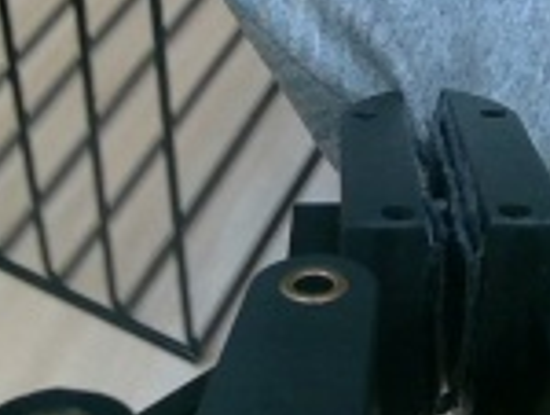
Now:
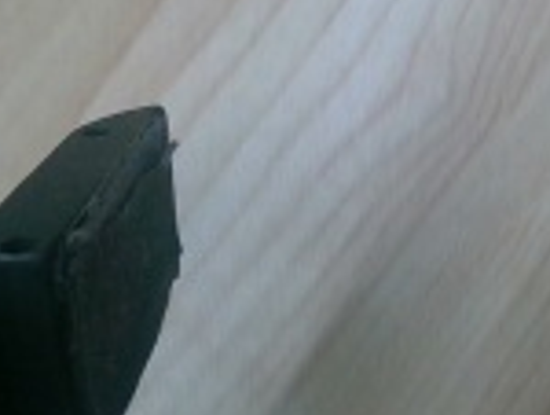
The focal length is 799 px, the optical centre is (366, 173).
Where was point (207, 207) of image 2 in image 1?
out of view
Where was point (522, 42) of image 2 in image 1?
out of view
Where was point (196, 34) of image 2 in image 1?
out of view
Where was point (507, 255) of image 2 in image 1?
out of view
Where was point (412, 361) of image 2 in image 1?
out of view
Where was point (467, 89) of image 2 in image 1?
out of view
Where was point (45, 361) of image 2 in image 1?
on the gripper
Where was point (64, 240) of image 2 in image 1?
on the gripper
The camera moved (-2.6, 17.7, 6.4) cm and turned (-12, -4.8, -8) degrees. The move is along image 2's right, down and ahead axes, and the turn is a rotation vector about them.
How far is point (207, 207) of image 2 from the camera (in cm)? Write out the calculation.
In image 1: out of view, so can't triangulate
Depth by eye ≈ 14.0 cm
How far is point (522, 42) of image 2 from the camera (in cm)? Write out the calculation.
In image 1: out of view, so can't triangulate
Depth by eye ≈ 14.3 cm
